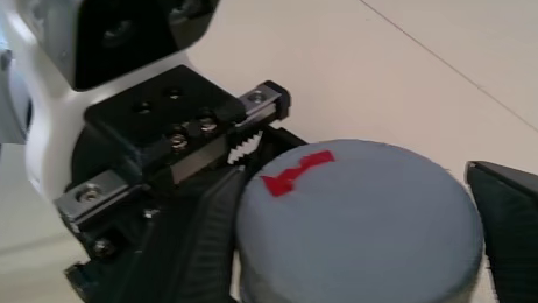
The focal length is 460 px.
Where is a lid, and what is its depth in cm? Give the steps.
Pixel: (358, 237)
Endpoints: (239, 244), (482, 244)
Size in pixels = 482 - 239 = 243 px
Real size ≈ 4.5 cm
Depth = focal length · real size / size in pixels = 460 · 4.5 / 243 = 8.5 cm
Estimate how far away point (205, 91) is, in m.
0.138
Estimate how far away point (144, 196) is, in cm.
12.2
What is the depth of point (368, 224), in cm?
8.7
